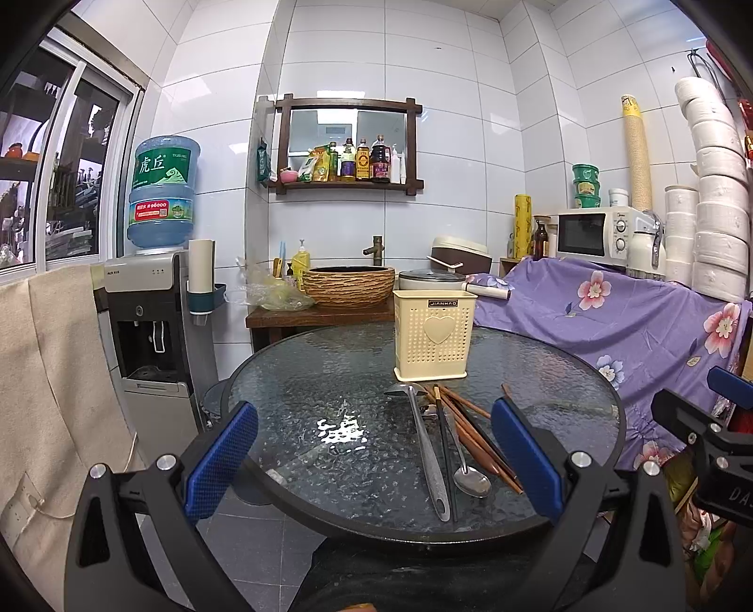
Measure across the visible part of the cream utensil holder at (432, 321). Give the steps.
Actual size ≈ 13.9 cm
Opposite edges: (395, 336), (470, 336)
Size in the image = 470 - 395 = 75 px
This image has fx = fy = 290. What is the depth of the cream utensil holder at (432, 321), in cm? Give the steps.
Distance from the camera = focal length * actual size / size in the image = 290 * 13.9 / 75 = 53.7 cm
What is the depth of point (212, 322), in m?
1.028
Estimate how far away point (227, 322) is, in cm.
103.6
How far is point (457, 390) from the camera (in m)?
0.485
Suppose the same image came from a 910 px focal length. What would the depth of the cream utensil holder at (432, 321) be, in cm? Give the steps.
Distance from the camera = focal length * actual size / size in the image = 910 * 13.9 / 75 = 168.7 cm
